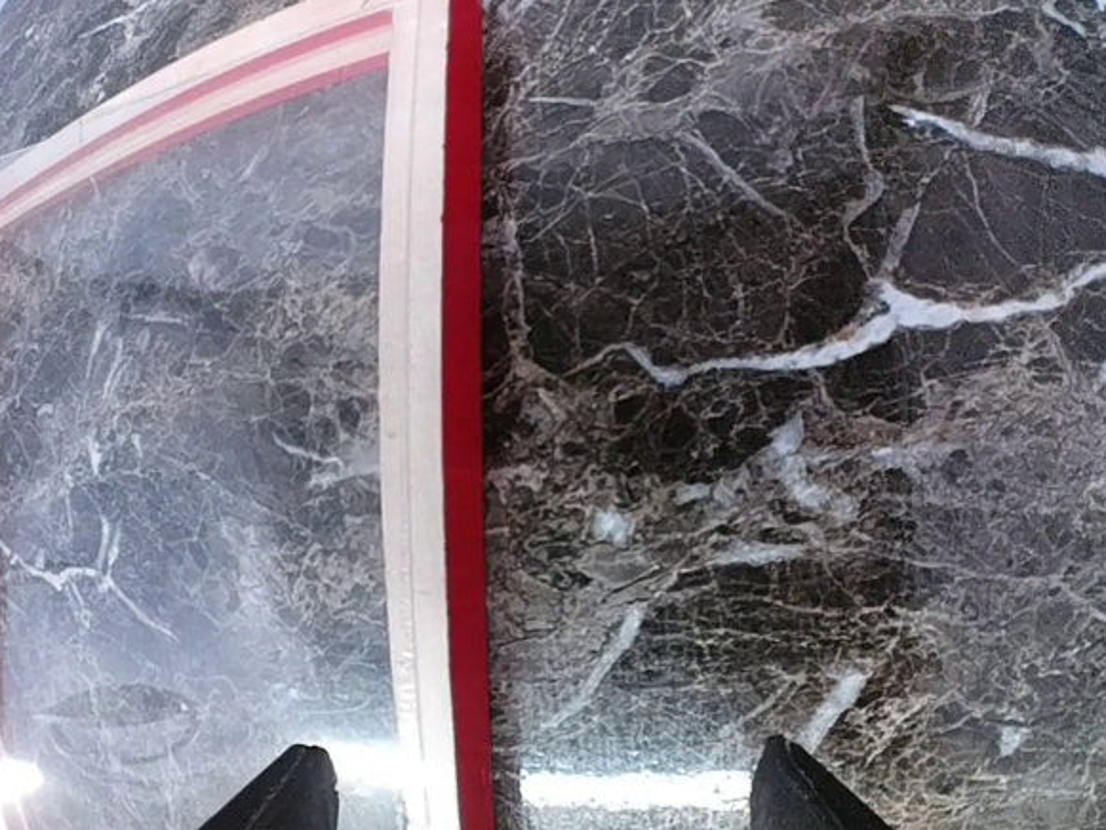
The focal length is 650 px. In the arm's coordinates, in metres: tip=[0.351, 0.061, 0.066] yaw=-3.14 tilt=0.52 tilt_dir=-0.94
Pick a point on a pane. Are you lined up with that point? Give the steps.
Pane: pixel (172, 355)
Spot straight below the gripper: (622, 666)
Error right in the image ≈ -0.148 m
Error up in the image ≈ 0.081 m
Image right, in the arm's axes = (cos(yaw), sin(yaw)) = (cos(-3.14), sin(-3.14)) = (-1.000, -0.002)
Image up, in the arm's axes = (-sin(yaw), cos(yaw)) = (0.002, -1.000)
Move = error right · image right + error up · image up = -0.148 · (-1.000, -0.002) + 0.081 · (0.002, -1.000) = (0.148, -0.081) m
New position = tip + move = (0.351, 0.061) + (0.148, -0.081) = (0.499, -0.020) m
Distance to move = √(0.148² + (-0.081)²) = 0.169 m
Lined up (within 0.02 m)? 0.169 ≥ 0.02, so no
